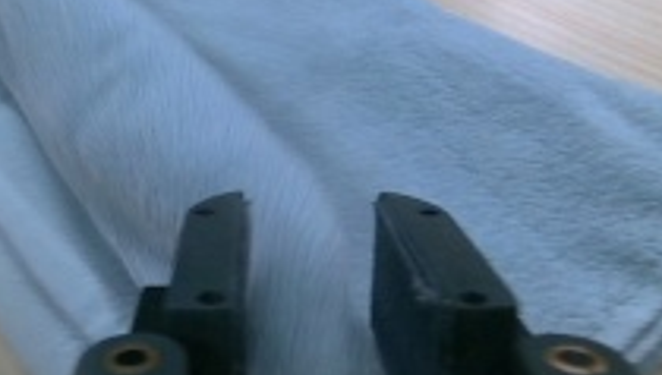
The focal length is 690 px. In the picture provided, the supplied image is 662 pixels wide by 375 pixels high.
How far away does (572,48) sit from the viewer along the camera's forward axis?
27.4cm

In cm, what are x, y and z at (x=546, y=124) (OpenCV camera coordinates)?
(6.1, -1.8, 20.6)

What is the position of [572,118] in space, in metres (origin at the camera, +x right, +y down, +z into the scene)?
(0.067, -0.019, 0.204)

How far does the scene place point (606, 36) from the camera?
277mm

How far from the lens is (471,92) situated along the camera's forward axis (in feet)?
0.73

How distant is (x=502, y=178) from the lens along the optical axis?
0.20 m

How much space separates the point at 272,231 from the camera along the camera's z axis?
13.4 cm

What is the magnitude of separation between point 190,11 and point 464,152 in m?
0.14

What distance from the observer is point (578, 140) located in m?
0.20

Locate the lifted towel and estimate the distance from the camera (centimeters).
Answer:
[464,99], 22.3 centimeters

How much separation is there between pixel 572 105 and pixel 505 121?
1.8 cm

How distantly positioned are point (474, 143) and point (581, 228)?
41 millimetres

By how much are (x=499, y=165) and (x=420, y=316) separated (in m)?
0.13

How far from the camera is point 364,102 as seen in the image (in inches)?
9.32

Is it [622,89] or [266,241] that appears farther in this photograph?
[622,89]

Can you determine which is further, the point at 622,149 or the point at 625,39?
the point at 625,39

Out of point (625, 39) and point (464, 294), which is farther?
point (625, 39)

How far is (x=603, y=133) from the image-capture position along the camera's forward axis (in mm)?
198
